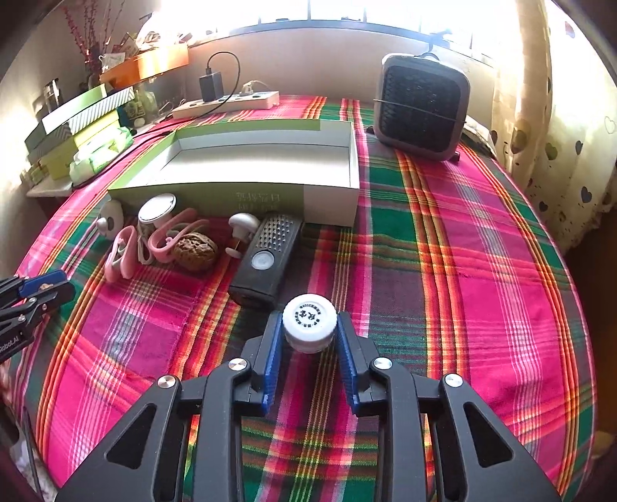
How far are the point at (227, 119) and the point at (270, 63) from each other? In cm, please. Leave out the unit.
29.2
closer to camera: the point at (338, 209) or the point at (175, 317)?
point at (175, 317)
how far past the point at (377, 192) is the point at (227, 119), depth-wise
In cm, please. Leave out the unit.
15.3
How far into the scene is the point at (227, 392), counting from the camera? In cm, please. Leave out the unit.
6.4
